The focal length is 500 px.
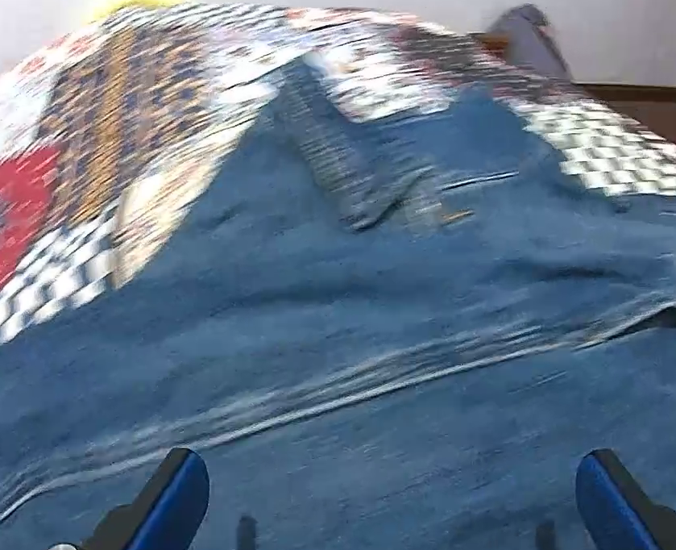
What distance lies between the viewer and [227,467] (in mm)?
157

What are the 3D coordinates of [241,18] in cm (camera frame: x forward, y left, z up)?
(58.7, 13.5, 34.2)

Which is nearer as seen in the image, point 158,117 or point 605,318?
point 605,318

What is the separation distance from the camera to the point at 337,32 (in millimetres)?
574

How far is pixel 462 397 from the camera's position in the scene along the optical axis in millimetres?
172

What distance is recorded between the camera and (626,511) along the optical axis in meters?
0.073

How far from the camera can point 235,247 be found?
0.214 metres

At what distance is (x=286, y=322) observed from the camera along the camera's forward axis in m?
0.192

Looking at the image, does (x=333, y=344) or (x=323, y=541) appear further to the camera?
(x=333, y=344)

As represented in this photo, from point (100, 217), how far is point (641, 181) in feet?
1.340

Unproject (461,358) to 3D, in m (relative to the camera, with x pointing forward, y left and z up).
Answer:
(0.179, -0.046, -0.031)

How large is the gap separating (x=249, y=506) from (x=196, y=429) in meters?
0.034

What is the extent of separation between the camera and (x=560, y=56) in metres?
1.336

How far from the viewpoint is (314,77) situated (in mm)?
247

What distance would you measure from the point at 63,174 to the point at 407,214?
1.057 ft

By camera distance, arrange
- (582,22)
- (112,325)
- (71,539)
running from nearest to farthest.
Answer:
(71,539) < (112,325) < (582,22)

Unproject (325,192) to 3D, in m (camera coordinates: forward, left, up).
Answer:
(0.232, 0.006, 0.039)

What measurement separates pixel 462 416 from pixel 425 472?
2.5 centimetres

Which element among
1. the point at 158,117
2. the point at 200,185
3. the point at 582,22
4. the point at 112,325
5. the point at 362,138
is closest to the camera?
the point at 112,325

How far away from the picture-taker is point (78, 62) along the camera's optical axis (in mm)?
491

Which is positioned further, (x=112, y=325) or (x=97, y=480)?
(x=112, y=325)

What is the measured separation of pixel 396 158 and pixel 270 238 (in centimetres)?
7.8

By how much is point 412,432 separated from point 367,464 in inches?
0.77
